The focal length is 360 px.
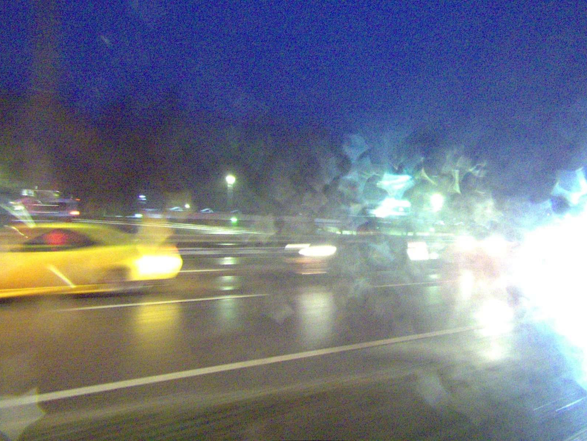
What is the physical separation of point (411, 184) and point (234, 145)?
18.8m

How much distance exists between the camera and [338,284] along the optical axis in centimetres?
863

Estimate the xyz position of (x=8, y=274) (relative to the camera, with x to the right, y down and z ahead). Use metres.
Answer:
(-4.62, 0.85, 6.17)

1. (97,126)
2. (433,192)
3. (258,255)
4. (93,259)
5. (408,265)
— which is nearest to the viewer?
(93,259)

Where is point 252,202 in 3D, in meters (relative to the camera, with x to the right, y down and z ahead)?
(-3.37, -1.44, 30.86)

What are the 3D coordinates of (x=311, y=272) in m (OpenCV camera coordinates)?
(0.46, 1.28, 9.21)

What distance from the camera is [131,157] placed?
2755cm

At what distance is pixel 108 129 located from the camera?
24.3 m

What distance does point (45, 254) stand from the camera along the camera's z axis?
20.9ft

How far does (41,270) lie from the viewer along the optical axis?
633 cm

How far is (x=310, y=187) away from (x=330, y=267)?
42.1 m

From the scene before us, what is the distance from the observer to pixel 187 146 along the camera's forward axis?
150 feet

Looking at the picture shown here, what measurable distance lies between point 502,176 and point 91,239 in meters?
45.9

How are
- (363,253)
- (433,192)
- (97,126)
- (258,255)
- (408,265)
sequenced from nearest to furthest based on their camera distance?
(363,253) → (408,265) → (258,255) → (97,126) → (433,192)

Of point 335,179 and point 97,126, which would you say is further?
point 335,179

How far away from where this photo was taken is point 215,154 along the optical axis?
97.8ft

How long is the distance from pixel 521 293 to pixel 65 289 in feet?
22.5

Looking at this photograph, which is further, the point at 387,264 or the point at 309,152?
the point at 309,152

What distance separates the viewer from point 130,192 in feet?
85.0

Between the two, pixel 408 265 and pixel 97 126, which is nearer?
pixel 408 265

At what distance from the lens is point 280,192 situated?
27697 mm

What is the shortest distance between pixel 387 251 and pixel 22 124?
47.7 meters

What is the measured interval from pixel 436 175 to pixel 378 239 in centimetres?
4997
